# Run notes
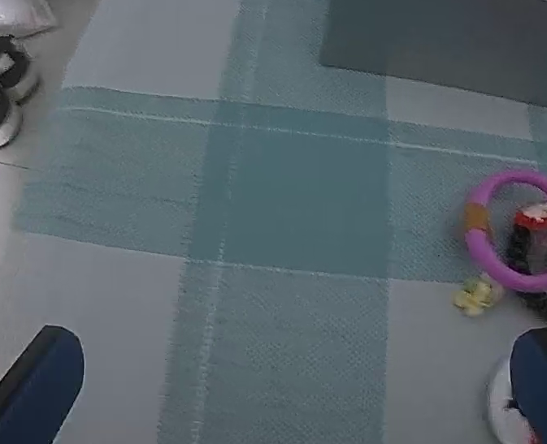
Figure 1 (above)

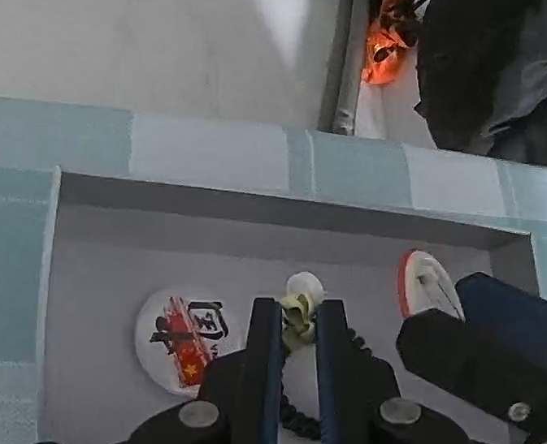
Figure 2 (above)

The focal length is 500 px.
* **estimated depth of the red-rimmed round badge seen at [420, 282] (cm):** 14
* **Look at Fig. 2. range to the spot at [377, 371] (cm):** 9
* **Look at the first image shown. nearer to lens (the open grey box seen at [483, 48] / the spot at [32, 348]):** spot at [32, 348]
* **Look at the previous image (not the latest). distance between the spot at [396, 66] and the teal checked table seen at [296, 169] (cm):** 7
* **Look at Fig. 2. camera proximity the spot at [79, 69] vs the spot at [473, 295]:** spot at [473, 295]
